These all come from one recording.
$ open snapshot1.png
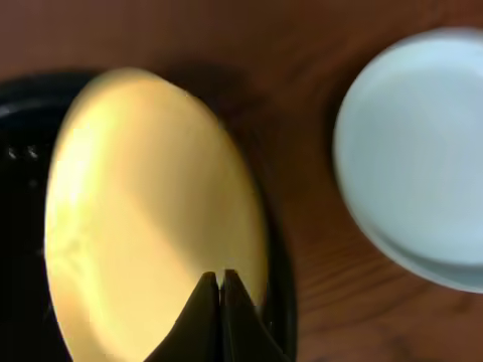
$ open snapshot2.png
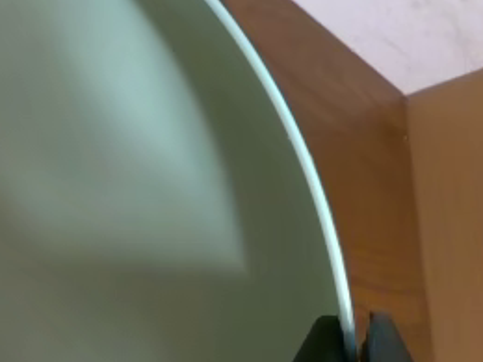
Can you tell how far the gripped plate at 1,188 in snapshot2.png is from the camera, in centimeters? 15.0 centimeters
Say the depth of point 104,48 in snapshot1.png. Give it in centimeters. 27.8 centimeters
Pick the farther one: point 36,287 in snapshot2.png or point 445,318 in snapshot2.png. Point 445,318 in snapshot2.png
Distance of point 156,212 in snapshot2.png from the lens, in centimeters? 13.5 centimeters
